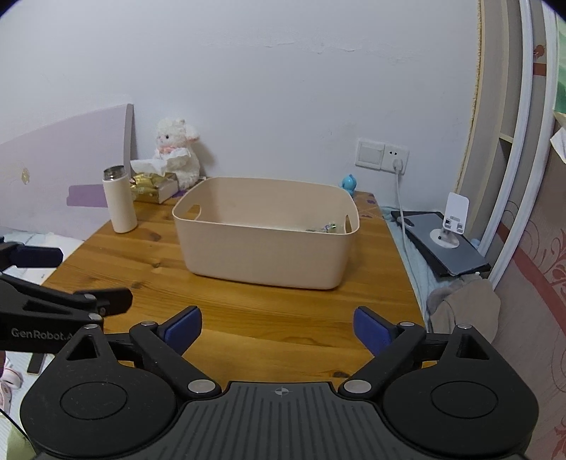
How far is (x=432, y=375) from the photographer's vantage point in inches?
2.20

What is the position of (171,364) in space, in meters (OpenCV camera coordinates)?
(-0.031, 0.033, 0.065)

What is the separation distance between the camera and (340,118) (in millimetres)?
722

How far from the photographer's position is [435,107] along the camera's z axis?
0.643 m

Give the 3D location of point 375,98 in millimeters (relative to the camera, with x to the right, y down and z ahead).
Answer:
(289, -450, 669)

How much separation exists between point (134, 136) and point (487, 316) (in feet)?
4.104

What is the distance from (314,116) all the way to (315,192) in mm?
352

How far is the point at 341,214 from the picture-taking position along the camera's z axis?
0.510 m

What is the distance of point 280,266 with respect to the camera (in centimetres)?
39.7

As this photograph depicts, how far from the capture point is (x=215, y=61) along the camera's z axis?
2.144ft

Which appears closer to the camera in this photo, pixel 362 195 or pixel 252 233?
pixel 252 233

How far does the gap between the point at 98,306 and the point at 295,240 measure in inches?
10.76

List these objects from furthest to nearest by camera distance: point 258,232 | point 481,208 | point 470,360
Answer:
point 481,208 > point 258,232 > point 470,360

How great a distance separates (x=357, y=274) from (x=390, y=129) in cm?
52.2

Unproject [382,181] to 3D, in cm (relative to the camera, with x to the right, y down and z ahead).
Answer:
(34.2, -22.1, 81.4)

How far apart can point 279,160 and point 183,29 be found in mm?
572

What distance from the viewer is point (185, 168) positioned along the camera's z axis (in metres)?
0.760

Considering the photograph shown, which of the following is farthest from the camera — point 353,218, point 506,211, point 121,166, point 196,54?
point 196,54

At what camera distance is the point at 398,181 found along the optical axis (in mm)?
803

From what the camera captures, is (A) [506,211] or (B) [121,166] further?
(A) [506,211]

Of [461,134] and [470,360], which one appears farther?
[461,134]

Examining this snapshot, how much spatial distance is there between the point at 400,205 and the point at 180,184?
73.0 cm

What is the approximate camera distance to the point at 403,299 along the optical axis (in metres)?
0.420
